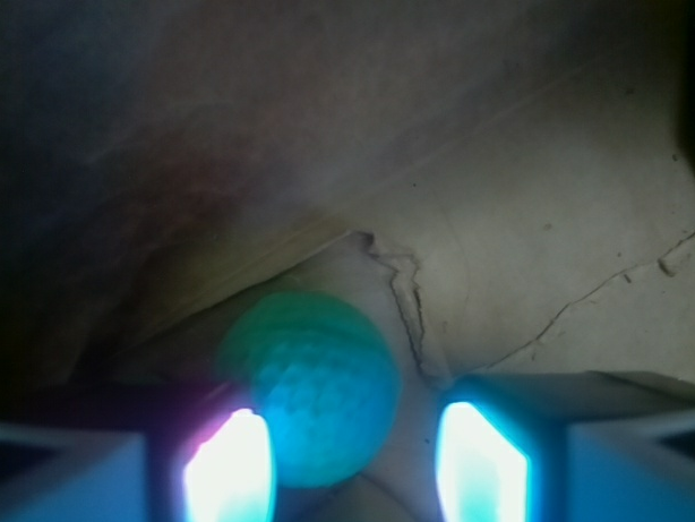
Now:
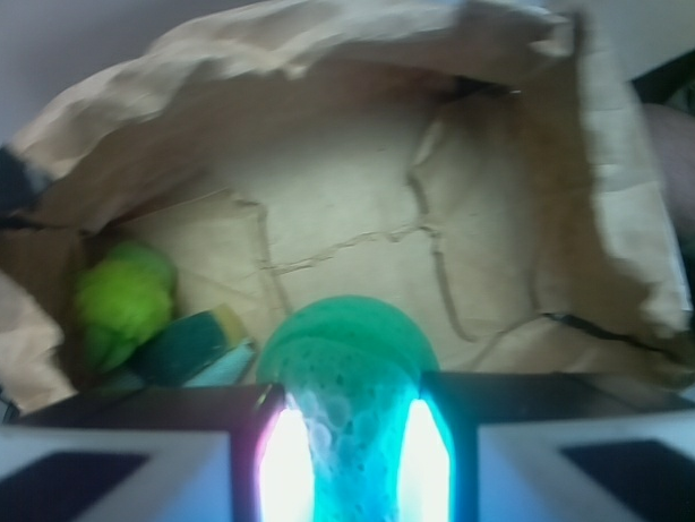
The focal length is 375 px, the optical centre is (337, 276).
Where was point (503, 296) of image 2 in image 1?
out of view
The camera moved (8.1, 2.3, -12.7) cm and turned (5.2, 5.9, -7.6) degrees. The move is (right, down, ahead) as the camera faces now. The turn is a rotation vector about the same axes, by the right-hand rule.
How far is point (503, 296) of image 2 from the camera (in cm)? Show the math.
Match in image 1: out of view, so can't triangulate
Depth: about 24.8 cm
